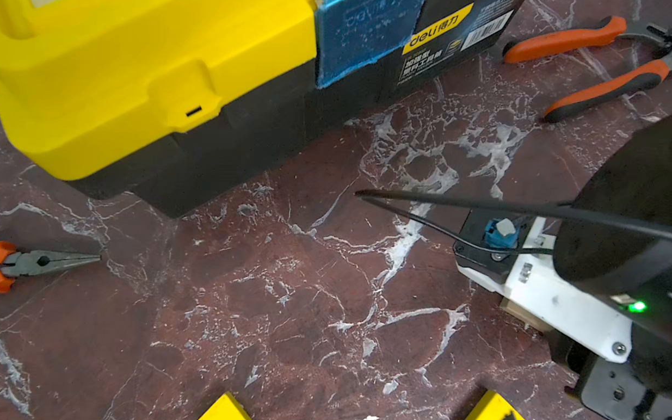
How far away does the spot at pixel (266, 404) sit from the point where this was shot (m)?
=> The depth is 0.26 meters.
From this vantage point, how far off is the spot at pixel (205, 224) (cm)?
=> Around 30 centimeters.
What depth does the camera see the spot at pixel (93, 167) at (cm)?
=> Estimated at 17 centimeters.
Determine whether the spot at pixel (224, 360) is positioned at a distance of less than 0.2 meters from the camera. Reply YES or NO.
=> NO
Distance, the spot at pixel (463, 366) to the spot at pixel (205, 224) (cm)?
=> Around 23 centimeters.
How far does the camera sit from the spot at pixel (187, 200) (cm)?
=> Estimated at 28 centimeters.
